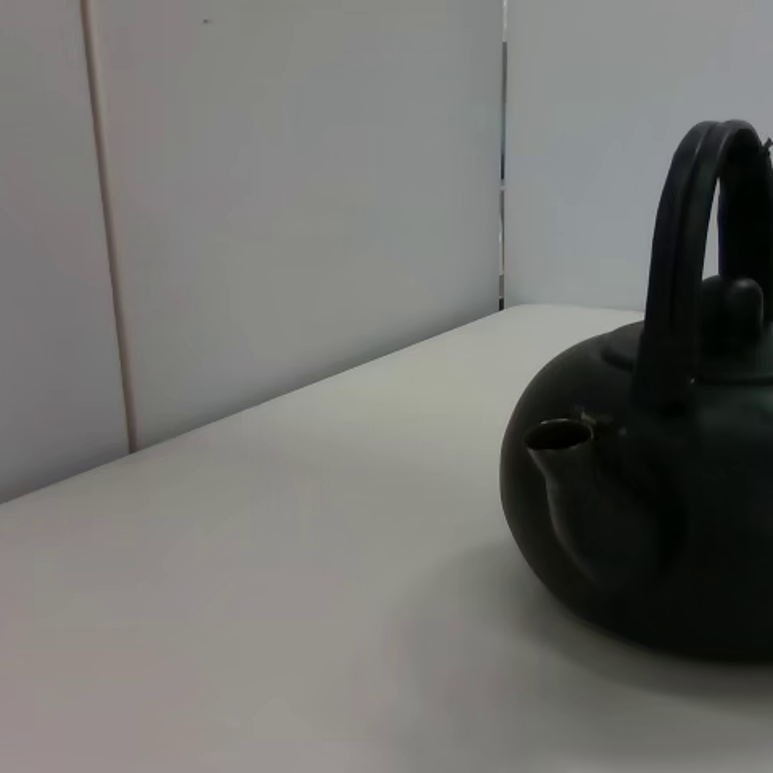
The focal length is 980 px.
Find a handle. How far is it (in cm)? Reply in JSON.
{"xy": [727, 153], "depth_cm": 28.9}
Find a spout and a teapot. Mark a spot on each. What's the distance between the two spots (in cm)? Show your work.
Spout: at (606, 530), depth ≈ 26.1 cm
Teapot: at (682, 450), depth ≈ 26.8 cm
Offset in the image plane ≈ 3.1 cm
Depth offset = 26.8 - 26.1 = 0.7 cm
Distance = √(offset in the image plane² + depth offset²) = √(3.1² + 0.7²) = 3.2 cm
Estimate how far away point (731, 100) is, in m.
0.685
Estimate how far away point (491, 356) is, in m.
0.661
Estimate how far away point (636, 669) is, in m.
0.297
